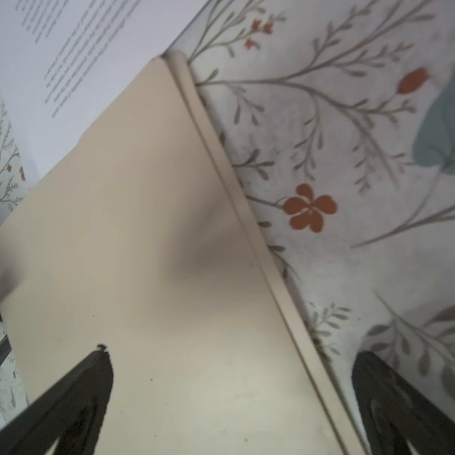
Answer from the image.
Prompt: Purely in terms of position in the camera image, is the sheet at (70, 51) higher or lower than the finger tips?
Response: higher

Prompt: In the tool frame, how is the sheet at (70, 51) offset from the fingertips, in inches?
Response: left: 3.9 inches, up: 4.1 inches, forward: 4.9 inches

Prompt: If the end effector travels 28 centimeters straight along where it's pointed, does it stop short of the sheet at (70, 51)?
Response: no

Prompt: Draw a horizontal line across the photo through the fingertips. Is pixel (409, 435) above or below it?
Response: below

